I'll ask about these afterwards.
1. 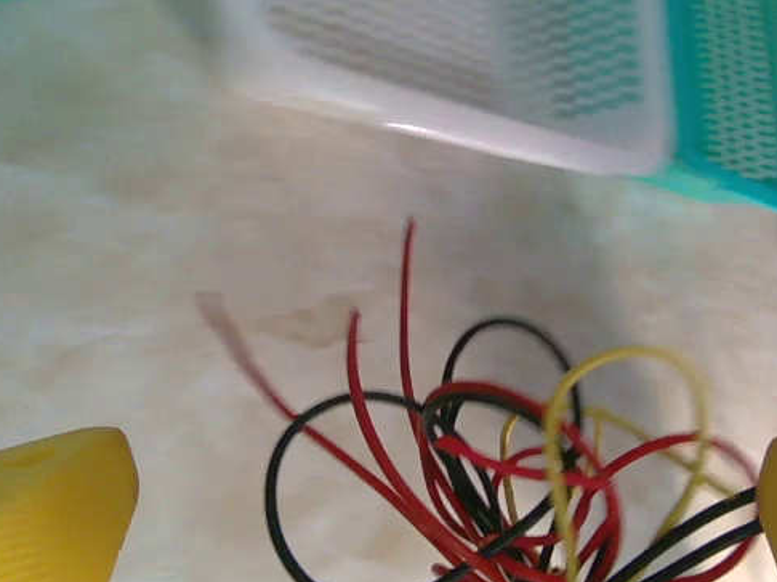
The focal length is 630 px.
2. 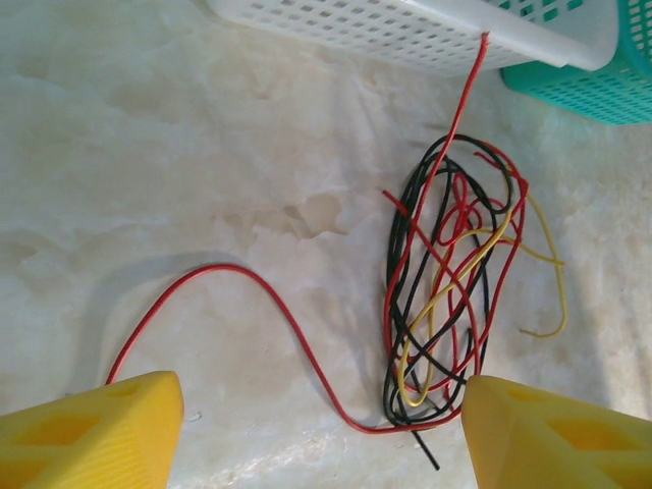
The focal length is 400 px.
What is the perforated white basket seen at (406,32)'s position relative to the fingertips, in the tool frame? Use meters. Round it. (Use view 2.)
right: 0.05 / up: 0.08 / forward: 0.18
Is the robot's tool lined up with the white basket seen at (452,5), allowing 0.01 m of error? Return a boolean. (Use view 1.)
false
